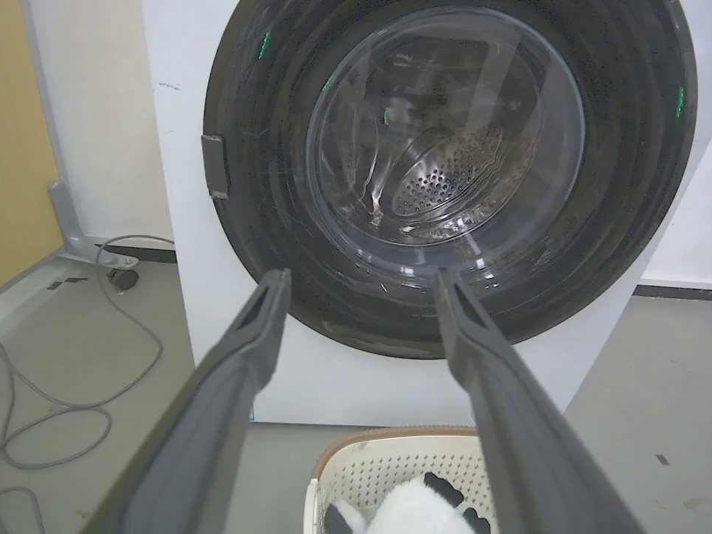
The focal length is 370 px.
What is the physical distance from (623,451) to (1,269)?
1.314 metres

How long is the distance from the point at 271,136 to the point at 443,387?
0.442 m

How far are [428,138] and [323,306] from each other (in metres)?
0.240

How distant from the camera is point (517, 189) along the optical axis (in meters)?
0.456

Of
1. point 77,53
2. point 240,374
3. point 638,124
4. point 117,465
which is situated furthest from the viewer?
point 77,53

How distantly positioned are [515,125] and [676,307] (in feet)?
3.544

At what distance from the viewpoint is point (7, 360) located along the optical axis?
70.7 centimetres

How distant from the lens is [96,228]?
1.000 metres

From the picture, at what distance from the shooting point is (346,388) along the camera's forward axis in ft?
1.875

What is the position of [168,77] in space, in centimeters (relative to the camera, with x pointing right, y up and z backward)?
(-18.2, 18.4, -35.0)

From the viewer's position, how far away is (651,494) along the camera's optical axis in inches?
22.75

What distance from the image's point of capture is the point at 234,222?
0.393 m

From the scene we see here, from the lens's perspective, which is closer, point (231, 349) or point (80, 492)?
point (231, 349)

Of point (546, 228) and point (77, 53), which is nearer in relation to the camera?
point (546, 228)

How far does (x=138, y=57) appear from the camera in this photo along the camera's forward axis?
2.563 ft

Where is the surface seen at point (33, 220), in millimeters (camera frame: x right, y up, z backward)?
(-753, 108, -845)

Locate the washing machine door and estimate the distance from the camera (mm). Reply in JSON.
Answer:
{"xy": [450, 170], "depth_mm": 452}

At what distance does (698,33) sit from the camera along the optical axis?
322 millimetres
